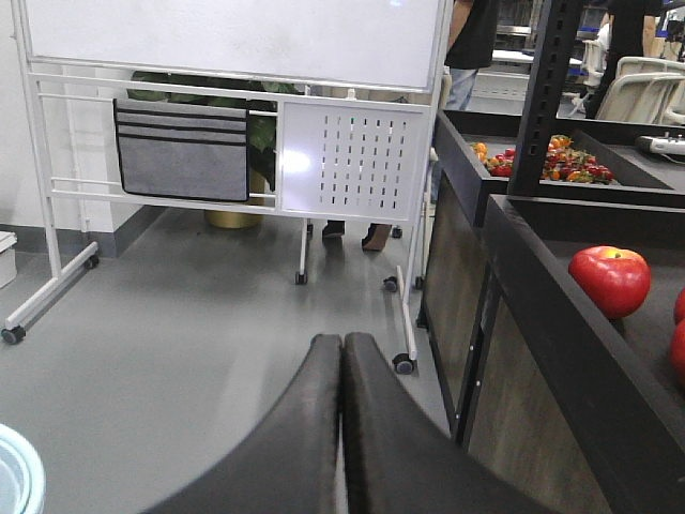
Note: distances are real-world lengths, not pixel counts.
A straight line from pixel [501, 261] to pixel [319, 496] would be 83 centimeters long.
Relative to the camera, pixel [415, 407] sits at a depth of 8 centimeters.
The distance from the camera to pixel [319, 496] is 6 centimeters.
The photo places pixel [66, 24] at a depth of 152 centimeters.
